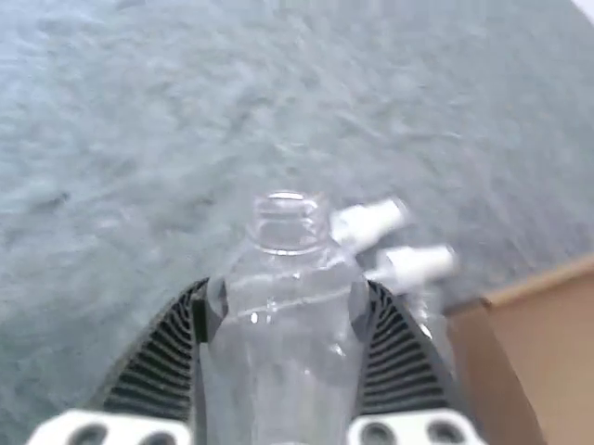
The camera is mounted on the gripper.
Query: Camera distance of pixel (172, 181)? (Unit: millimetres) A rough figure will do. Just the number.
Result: 244
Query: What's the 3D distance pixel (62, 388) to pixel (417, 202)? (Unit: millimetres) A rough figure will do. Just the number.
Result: 217
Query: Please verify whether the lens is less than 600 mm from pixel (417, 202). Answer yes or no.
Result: Yes.
